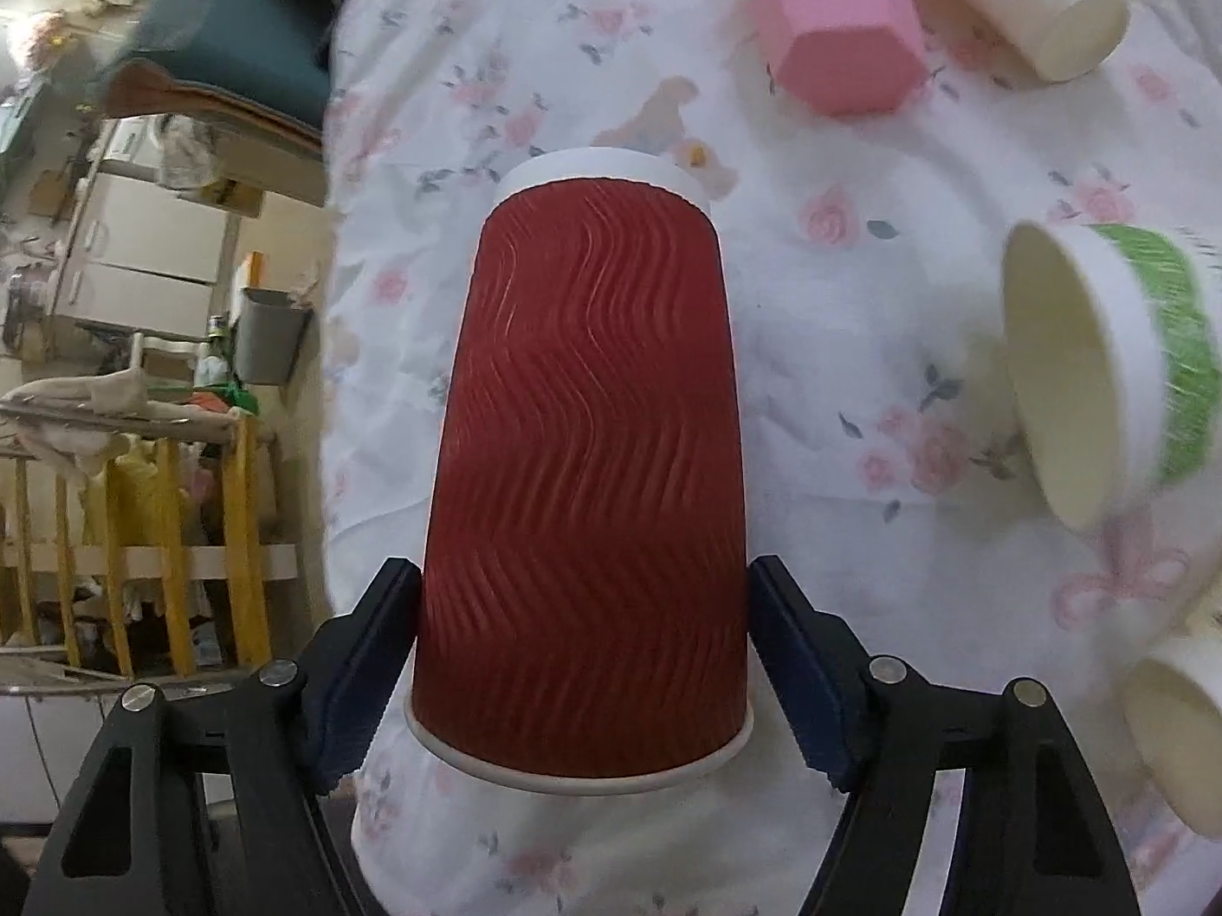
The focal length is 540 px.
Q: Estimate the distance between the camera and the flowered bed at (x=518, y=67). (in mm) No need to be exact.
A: That's 224 mm.
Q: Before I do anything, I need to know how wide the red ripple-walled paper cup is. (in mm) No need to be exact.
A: roughly 58 mm
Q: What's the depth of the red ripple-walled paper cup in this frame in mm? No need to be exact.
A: It's 86 mm away.
